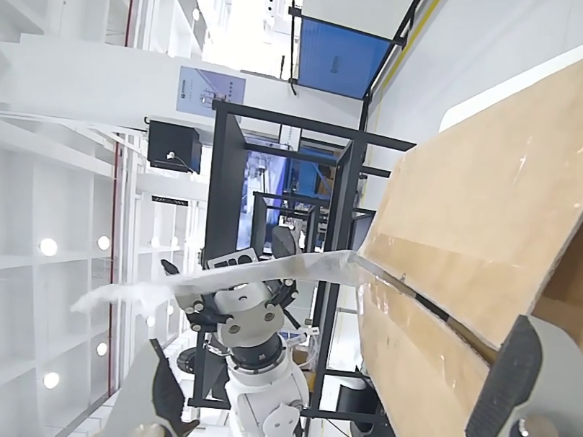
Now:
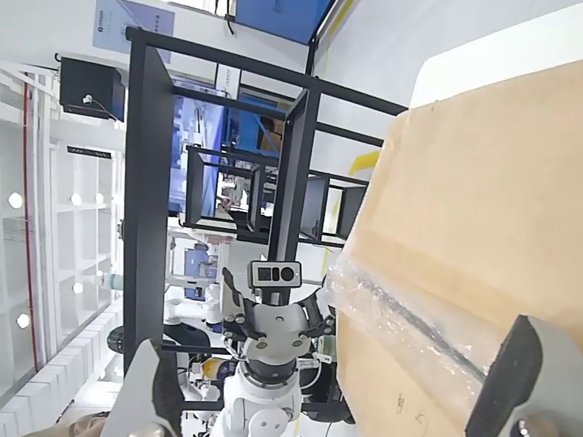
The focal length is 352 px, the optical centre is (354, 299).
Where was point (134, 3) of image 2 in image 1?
[211, 72]
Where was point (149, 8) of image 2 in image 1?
[224, 76]
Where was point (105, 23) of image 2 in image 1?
[187, 90]
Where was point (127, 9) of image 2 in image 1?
[205, 78]
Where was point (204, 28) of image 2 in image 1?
[271, 91]
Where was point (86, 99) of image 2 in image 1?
[169, 155]
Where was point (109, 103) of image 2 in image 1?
[188, 158]
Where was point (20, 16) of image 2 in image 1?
[116, 86]
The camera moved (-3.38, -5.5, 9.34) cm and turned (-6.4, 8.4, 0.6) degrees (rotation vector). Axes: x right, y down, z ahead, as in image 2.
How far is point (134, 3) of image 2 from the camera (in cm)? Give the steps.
Same point in image 1: (211, 72)
Lens distortion: too large to triangulate
Estimated depth ~ 289.9 cm
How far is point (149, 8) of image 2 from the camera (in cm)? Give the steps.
Same point in image 1: (224, 76)
Lens distortion: too large to triangulate
Estimated depth ~ 294.0 cm
